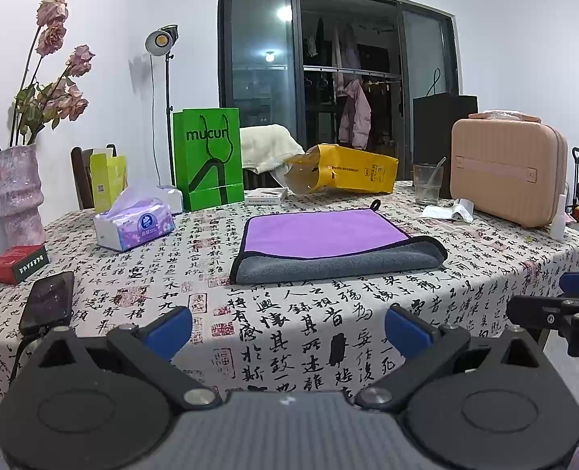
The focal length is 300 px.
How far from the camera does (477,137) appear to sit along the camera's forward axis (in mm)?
601

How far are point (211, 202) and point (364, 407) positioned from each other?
0.78 metres

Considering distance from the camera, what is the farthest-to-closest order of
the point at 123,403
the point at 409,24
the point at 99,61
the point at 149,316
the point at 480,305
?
the point at 409,24 → the point at 99,61 → the point at 480,305 → the point at 149,316 → the point at 123,403

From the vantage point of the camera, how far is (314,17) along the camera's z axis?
301.4 centimetres

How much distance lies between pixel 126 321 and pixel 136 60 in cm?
200.8

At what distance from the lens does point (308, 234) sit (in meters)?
0.53

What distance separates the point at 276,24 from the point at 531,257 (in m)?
2.49

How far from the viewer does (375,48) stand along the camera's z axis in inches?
133.85

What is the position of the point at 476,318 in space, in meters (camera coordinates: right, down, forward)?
(0.262, 0.117, 0.354)

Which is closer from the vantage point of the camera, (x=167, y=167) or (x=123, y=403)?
(x=123, y=403)

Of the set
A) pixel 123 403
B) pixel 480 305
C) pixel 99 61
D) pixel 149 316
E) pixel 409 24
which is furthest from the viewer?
pixel 409 24

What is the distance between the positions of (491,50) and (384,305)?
11.460 ft

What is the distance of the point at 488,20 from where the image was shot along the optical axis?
2137 mm

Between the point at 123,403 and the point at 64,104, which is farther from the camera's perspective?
the point at 64,104

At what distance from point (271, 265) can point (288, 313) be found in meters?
0.09

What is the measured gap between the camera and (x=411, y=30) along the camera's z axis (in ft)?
7.49

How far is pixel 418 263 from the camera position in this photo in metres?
0.38

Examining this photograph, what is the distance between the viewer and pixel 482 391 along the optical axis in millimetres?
52

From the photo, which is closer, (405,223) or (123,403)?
(123,403)

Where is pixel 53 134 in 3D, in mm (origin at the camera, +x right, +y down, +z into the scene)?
(-789, -334, 740)

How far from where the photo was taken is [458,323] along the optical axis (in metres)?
0.35

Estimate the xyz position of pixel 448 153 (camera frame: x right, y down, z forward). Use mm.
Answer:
(451, -230, 753)

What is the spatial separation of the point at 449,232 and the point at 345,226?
0.20 meters
